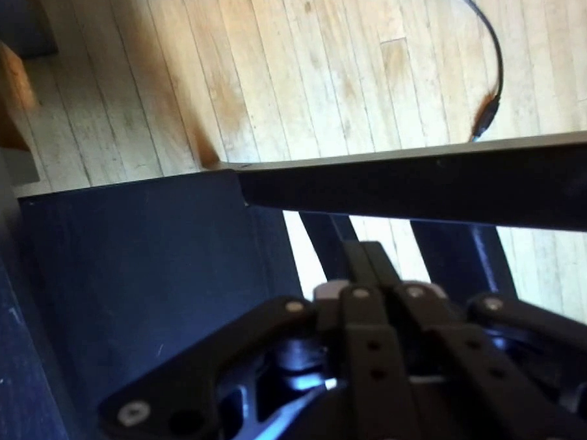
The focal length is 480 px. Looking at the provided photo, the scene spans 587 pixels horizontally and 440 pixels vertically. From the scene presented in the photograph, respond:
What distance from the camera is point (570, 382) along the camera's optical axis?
10.7 centimetres

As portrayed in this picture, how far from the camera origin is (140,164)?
885mm

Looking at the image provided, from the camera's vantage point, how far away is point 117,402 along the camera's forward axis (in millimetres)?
87

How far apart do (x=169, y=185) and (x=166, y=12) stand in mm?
523

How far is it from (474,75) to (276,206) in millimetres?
847

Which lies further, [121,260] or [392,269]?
[121,260]

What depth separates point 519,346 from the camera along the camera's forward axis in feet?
0.372

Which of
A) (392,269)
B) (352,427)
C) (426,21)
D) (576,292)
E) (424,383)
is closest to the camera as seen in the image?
(352,427)

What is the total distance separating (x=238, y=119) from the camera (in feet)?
3.043

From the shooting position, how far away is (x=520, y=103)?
1.144 meters

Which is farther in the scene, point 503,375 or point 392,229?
point 392,229

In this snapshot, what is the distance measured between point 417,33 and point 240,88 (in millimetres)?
405

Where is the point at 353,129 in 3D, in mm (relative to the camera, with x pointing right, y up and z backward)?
(125, 192, -1009)

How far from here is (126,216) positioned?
465mm

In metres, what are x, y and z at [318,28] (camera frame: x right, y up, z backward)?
(0.048, 0.380, -0.949)

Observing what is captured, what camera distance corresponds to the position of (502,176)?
21.3 cm

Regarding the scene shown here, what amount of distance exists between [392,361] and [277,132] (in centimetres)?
88.8
